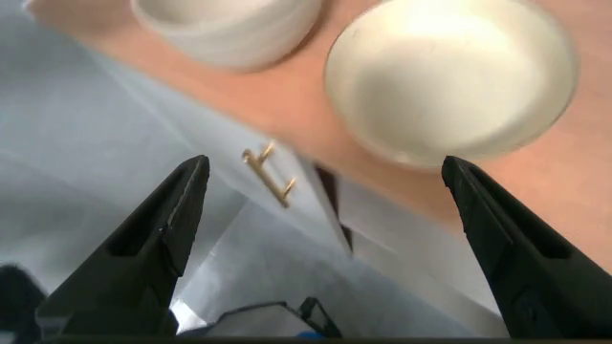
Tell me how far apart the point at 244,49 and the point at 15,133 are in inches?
18.71

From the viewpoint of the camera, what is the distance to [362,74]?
22.6 cm

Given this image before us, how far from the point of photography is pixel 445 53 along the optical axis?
8.73 inches

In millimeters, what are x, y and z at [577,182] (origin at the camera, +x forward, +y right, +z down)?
(173, 151, 7)

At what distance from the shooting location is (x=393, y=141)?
0.674 ft

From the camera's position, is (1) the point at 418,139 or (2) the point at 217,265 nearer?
(1) the point at 418,139

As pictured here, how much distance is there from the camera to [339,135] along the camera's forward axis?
0.711 ft

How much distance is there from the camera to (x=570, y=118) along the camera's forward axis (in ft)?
0.625

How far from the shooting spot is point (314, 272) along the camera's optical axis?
948 mm

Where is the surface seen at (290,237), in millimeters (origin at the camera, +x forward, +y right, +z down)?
(1010, -48, 216)

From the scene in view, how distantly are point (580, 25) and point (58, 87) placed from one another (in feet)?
2.071

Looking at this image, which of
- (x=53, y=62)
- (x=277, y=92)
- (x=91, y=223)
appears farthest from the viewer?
(x=91, y=223)

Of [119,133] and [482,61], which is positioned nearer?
[482,61]

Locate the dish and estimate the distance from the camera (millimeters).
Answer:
(449,81), 219 millimeters

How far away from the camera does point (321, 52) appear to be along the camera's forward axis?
25.7cm

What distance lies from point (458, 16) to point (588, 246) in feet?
0.519

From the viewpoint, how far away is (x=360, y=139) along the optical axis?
0.194 metres

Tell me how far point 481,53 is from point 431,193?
0.354ft
